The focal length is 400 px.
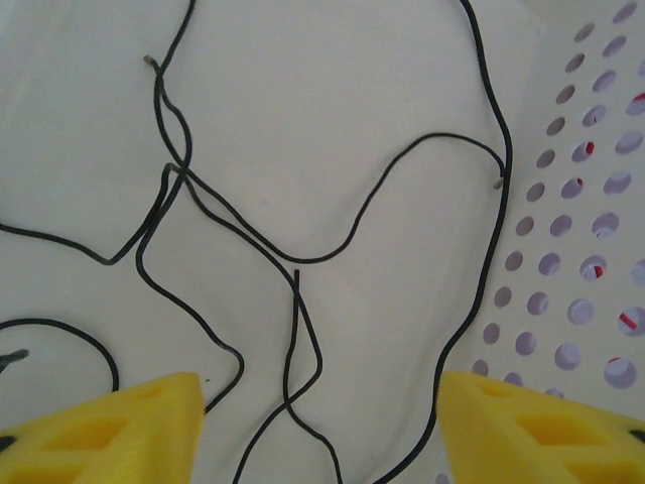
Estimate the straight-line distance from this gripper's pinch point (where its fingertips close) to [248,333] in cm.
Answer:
5.4

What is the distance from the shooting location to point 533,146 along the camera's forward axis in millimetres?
168

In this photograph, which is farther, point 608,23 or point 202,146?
point 608,23

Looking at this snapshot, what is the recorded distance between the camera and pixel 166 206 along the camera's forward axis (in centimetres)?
12.9

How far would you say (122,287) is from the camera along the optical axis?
5.03 inches

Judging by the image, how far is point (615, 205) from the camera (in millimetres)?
128

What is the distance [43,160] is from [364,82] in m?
0.114

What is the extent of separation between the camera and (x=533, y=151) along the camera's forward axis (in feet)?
0.547

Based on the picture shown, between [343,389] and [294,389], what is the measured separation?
0.019 metres

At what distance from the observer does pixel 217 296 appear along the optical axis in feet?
0.450

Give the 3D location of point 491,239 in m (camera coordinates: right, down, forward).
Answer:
(0.075, -0.002, 0.169)

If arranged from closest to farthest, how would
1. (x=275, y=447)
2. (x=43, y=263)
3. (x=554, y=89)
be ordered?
(x=43, y=263) < (x=275, y=447) < (x=554, y=89)

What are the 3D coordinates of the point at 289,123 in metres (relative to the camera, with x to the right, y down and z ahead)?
(-0.010, -0.044, 0.144)

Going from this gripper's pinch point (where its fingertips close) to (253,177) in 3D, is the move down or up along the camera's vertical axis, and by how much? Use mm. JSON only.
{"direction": "up", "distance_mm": 58}

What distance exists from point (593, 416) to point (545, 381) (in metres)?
0.065

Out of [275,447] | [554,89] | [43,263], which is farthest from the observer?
[554,89]

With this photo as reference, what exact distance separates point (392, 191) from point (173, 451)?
0.383ft

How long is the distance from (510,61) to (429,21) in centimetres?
4.3

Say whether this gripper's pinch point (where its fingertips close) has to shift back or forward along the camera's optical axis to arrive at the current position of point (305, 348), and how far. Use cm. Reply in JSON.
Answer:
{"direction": "forward", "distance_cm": 5.5}

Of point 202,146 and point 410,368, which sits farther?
point 410,368

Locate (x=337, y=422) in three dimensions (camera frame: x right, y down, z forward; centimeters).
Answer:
(0.8, 6.9, 15.2)

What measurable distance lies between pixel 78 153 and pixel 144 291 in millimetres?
48

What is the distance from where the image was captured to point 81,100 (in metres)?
0.123

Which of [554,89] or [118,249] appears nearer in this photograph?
[118,249]

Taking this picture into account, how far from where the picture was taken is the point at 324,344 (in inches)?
5.90

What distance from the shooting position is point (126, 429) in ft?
0.219

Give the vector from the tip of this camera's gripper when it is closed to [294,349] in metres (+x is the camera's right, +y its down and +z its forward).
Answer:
(-0.009, 0.004, 0.053)
